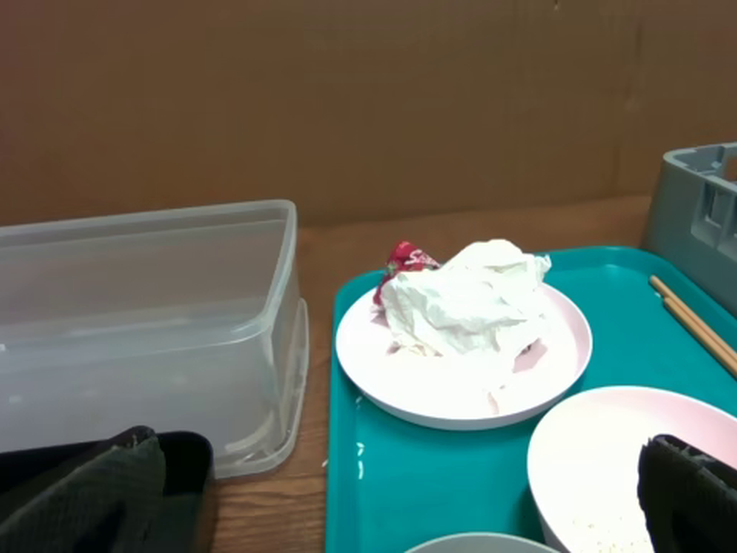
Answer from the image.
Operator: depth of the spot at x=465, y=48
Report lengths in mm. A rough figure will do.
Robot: ~525 mm
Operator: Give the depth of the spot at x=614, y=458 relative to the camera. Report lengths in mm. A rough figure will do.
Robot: ~248 mm
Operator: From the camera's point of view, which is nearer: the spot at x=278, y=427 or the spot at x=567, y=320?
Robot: the spot at x=278, y=427
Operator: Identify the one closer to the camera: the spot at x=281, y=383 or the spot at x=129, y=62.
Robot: the spot at x=281, y=383
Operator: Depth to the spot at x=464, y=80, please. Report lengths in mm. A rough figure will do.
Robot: ~541 mm
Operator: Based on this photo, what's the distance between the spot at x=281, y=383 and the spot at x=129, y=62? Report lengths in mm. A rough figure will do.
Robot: ~424 mm
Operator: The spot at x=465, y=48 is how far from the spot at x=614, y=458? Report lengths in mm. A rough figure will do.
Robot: ~437 mm
